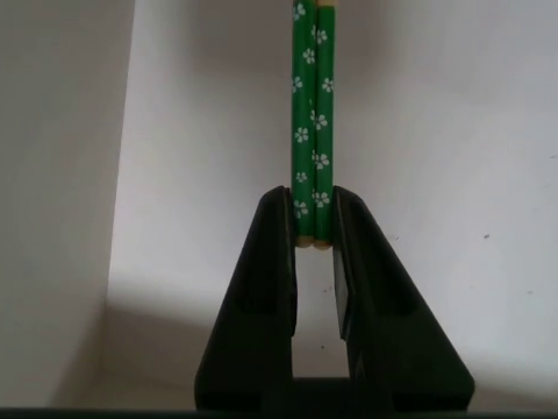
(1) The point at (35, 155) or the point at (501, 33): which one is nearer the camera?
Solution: point at (35, 155)
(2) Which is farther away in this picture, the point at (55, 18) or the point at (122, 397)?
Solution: point at (122, 397)
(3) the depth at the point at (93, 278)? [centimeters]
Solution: 22.1
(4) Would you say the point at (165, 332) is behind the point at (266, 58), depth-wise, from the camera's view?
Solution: yes
